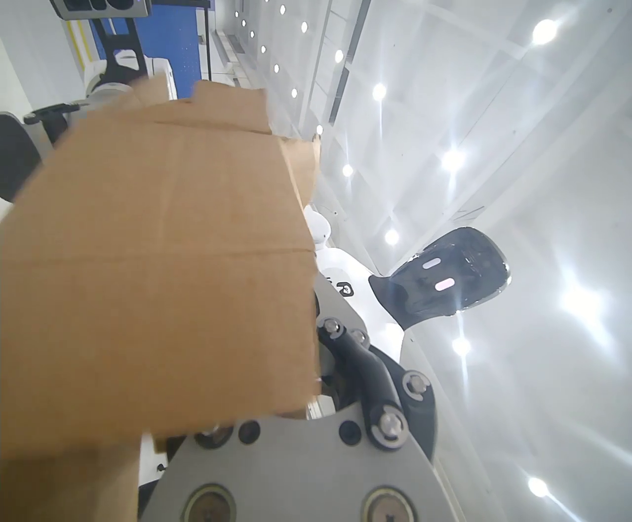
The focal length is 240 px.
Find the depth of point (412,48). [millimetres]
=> I'd say 3766 millimetres.
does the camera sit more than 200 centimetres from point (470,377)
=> Yes.
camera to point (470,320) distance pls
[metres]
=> That's 3.836 metres.
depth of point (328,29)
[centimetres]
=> 450.1 centimetres.
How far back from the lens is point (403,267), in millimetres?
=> It's 545 millimetres away.
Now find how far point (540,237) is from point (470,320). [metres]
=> That's roughly 1.588 metres.
